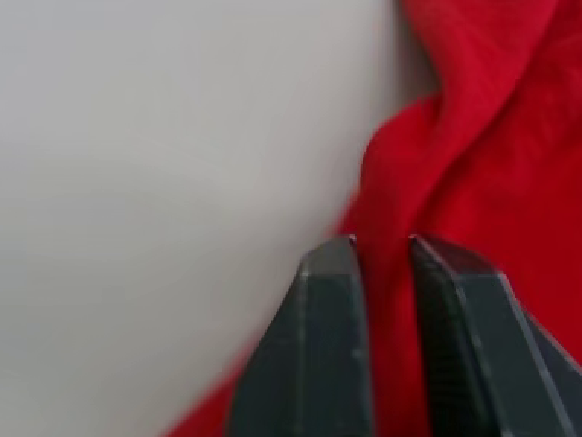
Please verify whether the lens is less than 0.09 m from the point at [396, 159]. Reply YES or NO.

NO

Compute the depth of the point at [121, 402] in camera coordinates.

The depth is 0.097 m.

Given the point at [483, 218] and the point at [471, 259], return the one farther from the camera.

The point at [483, 218], it's more distant.

What distance is the point at [294, 311] from the camera at?

Around 0.070 m.

how far away is the point at [328, 75] from the camera in this shot

Roughly 0.159 m from the viewpoint.

What's the depth of the point at [427, 183] in this frame?

Approximately 0.119 m.

Judging from the image, how far is the point at [121, 402] from the point at [396, 159]?

About 0.069 m, straight-line.

how far the point at [471, 259] from the point at [328, 75]

About 0.092 m.

